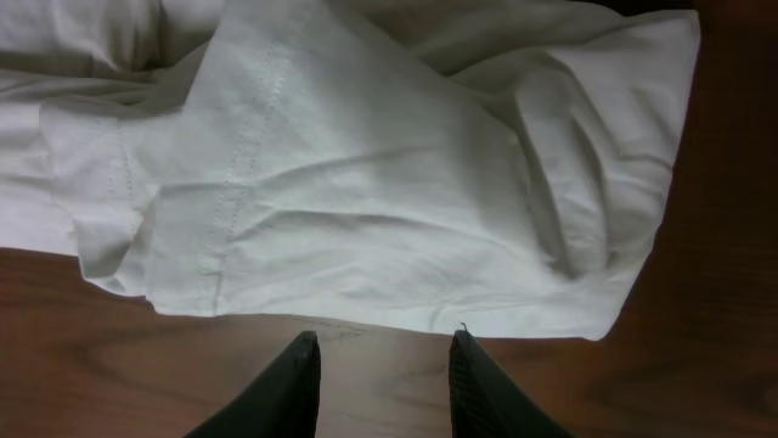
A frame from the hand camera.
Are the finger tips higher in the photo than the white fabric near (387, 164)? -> No.
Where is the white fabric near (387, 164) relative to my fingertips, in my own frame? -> Right by 0.0 centimetres, up by 3.5 centimetres, forward by 4.5 centimetres.
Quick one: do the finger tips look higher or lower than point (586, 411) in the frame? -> Higher.
